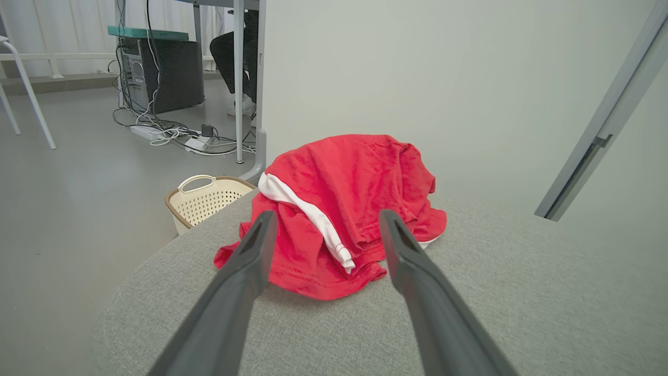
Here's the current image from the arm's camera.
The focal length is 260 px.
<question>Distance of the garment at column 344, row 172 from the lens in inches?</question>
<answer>About 11.2 inches from the camera.</answer>
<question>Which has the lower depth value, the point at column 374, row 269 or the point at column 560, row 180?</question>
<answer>The point at column 374, row 269 is nearer the lens.</answer>
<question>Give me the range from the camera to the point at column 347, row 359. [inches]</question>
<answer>It's roughly 7.3 inches from the lens.</answer>
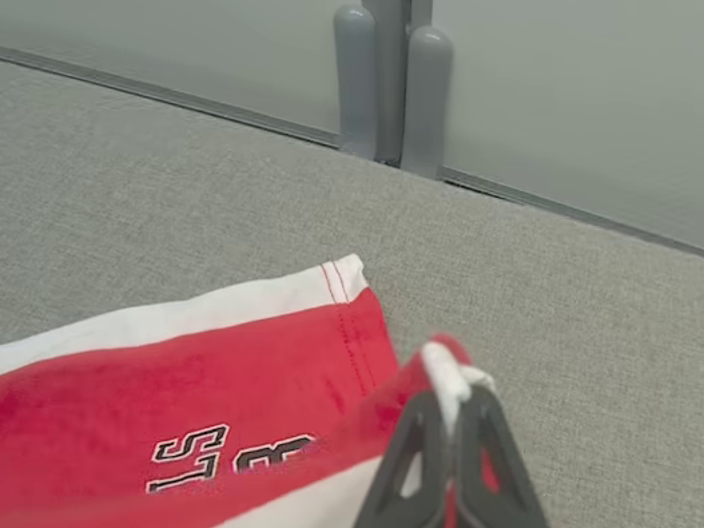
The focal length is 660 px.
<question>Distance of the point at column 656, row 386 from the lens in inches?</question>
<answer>About 10.2 inches from the camera.</answer>
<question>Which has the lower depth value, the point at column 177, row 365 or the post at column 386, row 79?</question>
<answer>The point at column 177, row 365 is nearer the lens.</answer>
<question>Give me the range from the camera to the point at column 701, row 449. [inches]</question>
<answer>It's roughly 9.5 inches from the lens.</answer>
